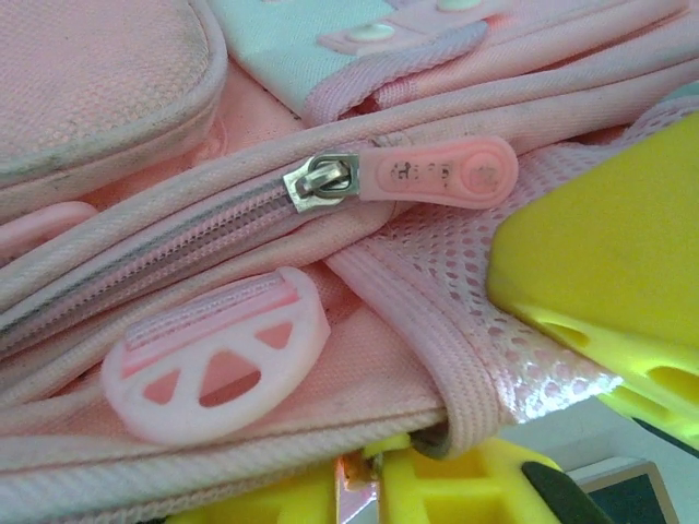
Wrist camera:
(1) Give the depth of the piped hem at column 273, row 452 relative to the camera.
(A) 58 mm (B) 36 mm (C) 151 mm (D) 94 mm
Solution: A
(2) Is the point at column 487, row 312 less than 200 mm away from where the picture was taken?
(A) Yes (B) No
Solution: A
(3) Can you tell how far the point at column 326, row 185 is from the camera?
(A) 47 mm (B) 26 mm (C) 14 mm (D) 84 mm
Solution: D
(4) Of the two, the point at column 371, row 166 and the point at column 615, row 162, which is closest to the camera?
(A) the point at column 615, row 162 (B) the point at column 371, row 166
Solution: A
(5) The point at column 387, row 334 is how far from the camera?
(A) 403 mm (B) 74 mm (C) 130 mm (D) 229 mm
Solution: B
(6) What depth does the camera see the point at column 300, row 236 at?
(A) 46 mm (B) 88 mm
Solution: B
